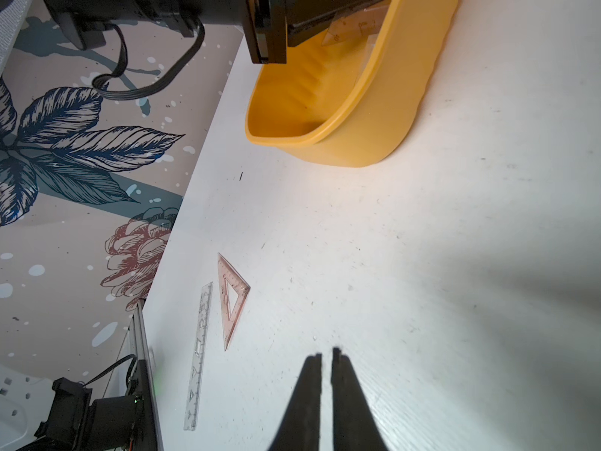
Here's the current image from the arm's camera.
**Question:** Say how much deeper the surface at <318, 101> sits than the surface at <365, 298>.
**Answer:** 0.100 meters

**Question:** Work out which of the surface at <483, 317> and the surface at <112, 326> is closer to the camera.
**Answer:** the surface at <483, 317>

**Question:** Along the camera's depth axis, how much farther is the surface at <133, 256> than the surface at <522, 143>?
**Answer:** 0.533 meters

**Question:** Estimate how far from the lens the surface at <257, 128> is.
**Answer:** 0.237 meters

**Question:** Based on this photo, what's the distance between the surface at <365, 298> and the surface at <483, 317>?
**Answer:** 0.068 meters

